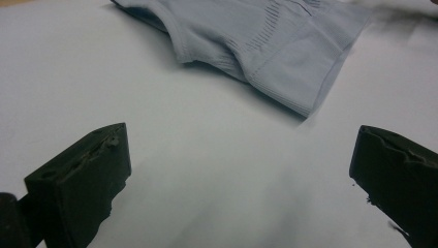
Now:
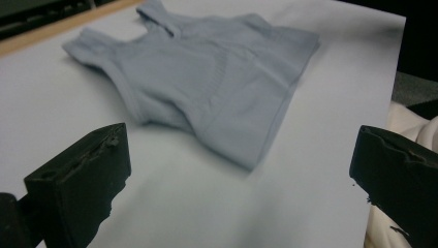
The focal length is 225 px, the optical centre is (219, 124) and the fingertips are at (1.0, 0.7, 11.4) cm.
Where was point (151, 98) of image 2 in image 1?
[199, 36]
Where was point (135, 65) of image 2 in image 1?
[184, 6]
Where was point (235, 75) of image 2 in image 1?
[286, 29]
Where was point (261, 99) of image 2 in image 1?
[314, 56]
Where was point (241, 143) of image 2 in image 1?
[293, 91]
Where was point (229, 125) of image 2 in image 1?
[281, 72]
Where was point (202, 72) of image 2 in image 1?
[253, 21]
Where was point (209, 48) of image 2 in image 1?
[259, 0]
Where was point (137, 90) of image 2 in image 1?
[186, 26]
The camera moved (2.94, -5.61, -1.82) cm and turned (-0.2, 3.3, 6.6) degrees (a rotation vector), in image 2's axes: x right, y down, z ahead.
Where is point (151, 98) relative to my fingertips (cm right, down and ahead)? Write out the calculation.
Match in image 1: (199, 36)
Lens distortion: small
Corrected for the turn = (199, 36) rotated by (0.2, -3.3, -6.6) degrees = (176, 38)
Parallax in y = 38 - 98 = -60 px
Pixels from centre = 38 - 124 = -86 px
Depth = (focal length * move down - pixels from centre * move ahead) / parallax = (225 * (-5.61) - (-86) * (-1.82)) / (-60) = (-1262.25 - 156.52) / (-60) = -1418.77 / (-60) = 23.6 cm
Right of the camera = (x - centre x) * depth / focal length = (151 - 219) * 23.6 / 225 = -7.1 cm
Down from the camera = (y - centre y) * depth / focal length = (98 - 124) * 23.6 / 225 = -2.7 cm
Offset = (right, down, depth) - fingertips = (-7.1, -2.7, 23.6) - (1.0, 0.7, 11.4) = (-8.1, -3.4, 12.2) cm
Between the fingers? no
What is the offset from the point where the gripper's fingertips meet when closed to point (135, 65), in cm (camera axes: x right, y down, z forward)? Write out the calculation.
Match in image 1: (184, 6)
Lens distortion: small
Corrected for the turn = (184, 6) rotated by (0.2, -3.3, -6.6) degrees = (157, 9)
Parallax in y = 9 - 65 = -56 px
Pixels from centre = 9 - 124 = -115 px
Depth = (focal length * move down - pixels from centre * move ahead) / parallax = (225 * (-5.61) - (-115) * (-1.82)) / (-56) = (-1262.25 - 209.3) / (-56) = -1471.55 / (-56) = 26.3 cm
Right of the camera = (x - centre x) * depth / focal length = (135 - 219) * 26.3 / 225 = -9.8 cm
Down from the camera = (y - centre y) * depth / focal length = (65 - 124) * 26.3 / 225 = -6.9 cm
Offset = (right, down, depth) - fingertips = (-9.8, -6.9, 26.3) - (1.0, 0.7, 11.4) = (-10.8, -7.6, 14.9) cm
Between the fingers? no
